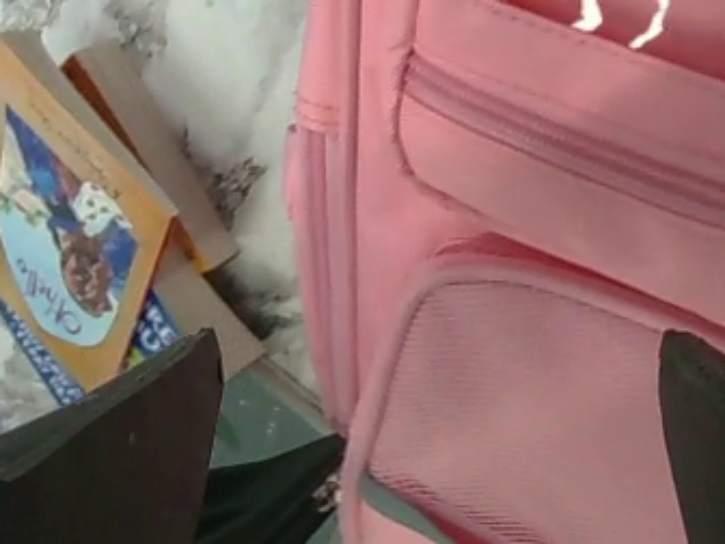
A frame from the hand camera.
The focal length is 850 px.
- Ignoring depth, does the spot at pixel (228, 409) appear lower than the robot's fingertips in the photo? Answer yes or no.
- Yes.
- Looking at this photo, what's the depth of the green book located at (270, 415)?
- 48.8cm.
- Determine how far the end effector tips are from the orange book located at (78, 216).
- 35.2cm.
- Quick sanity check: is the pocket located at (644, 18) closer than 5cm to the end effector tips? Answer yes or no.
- No.
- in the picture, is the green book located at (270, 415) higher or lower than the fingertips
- Lower.
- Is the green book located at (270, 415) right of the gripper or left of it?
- Left.
